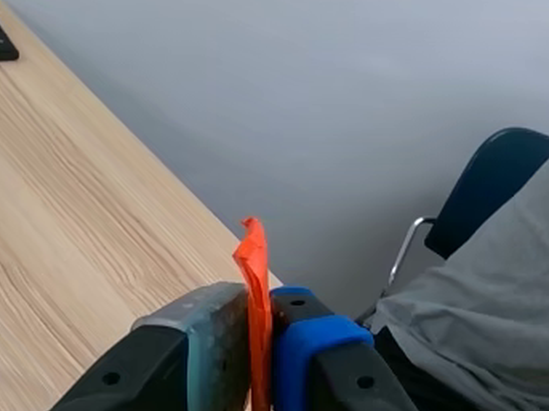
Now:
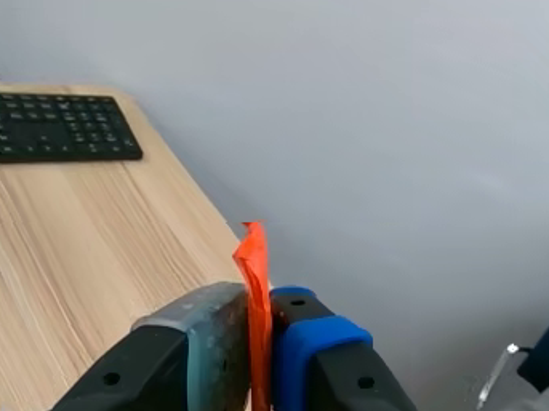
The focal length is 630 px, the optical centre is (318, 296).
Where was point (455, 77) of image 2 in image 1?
out of view
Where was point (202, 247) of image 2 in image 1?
[92, 140]
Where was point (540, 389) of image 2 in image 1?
[445, 256]
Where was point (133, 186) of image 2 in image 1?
[12, 86]
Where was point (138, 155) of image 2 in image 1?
[13, 55]
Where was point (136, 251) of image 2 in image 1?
[23, 149]
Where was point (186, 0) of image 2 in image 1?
out of view
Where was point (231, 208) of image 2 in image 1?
[124, 111]
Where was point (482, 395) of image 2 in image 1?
[393, 269]
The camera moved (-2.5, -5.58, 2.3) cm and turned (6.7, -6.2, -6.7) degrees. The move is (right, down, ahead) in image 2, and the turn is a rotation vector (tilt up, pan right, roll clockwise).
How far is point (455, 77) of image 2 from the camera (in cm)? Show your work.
In image 1: out of view, so can't triangulate
Estimated depth ≈ 78.1 cm
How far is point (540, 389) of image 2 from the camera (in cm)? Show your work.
In image 1: (445, 256)
Lens distortion: small
Without the rotation = (445, 256) rotated by (-6.7, 6.2, 6.7) degrees = (517, 349)
Disparity in y = 349 - 389 = -40 px
Pixels from centre = 349 - 296 = 53 px
Depth = (focal length · move down - pixels from centre · move ahead) / disparity = (630 · (-5.58) - 53 · 2.3) / (-40) = (-3515.4 - 121.9) / (-40) = -3637.3 / (-40) = 90.9 cm
